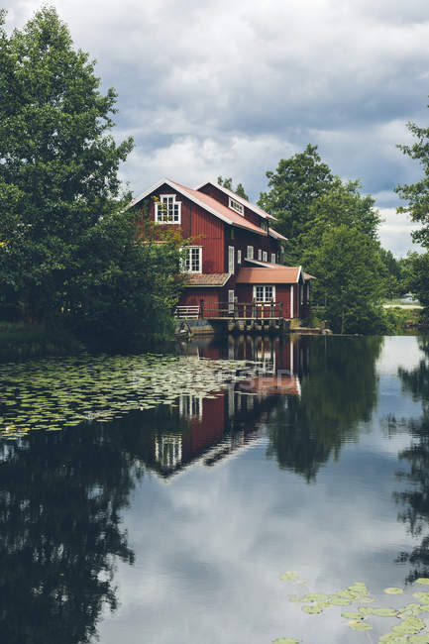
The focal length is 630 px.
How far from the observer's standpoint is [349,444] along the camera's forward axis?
11.1 meters

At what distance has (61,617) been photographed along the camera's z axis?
4992mm

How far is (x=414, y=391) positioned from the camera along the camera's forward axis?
17953 millimetres

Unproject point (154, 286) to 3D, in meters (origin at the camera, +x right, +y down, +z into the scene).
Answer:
(-3.16, -1.84, 33.16)

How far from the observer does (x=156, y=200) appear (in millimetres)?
53562

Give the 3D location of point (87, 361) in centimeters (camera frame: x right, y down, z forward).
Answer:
(-495, 153, 2477)

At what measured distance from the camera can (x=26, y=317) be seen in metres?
29.3

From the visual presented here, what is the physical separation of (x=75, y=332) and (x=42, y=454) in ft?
71.9

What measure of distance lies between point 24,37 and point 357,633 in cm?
3109

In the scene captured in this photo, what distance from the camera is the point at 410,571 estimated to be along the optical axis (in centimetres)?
580

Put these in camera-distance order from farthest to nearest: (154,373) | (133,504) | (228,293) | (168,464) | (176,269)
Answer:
(228,293) > (176,269) > (154,373) > (168,464) > (133,504)

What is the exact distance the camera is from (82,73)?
97.3ft

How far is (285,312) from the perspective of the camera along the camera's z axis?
57.1m

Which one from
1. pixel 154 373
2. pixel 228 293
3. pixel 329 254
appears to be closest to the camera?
pixel 154 373

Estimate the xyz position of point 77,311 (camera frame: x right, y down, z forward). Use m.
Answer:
(-6.50, -0.49, 30.14)

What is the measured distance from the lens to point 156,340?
34.8m

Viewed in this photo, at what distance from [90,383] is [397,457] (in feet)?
33.7

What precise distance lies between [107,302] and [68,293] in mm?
1799

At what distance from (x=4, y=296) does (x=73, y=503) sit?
821 inches

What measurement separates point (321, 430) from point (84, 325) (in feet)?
71.1

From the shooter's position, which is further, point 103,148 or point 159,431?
point 103,148

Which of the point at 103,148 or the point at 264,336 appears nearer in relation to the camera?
the point at 103,148

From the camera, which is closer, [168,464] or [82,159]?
[168,464]
